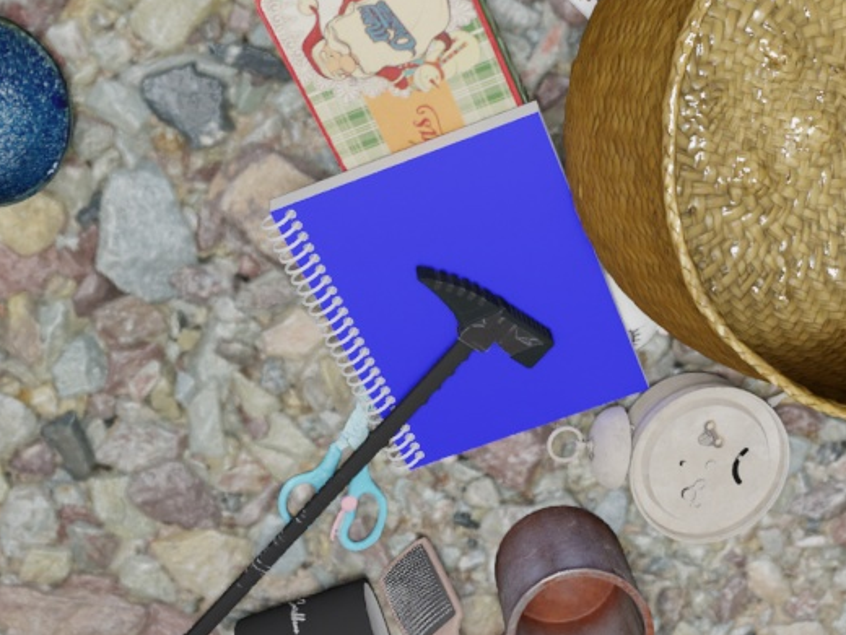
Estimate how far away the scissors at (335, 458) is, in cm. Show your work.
Edges: (358, 394), (358, 552)
Real size across the line of sight ≈ 10.2 cm
Size in pixels = 552 - 394 = 158 px
Focal length ≈ 1490 px
Depth = focal length * real size / size in pixels = 1490 * 10.2 / 158 = 96.2 cm
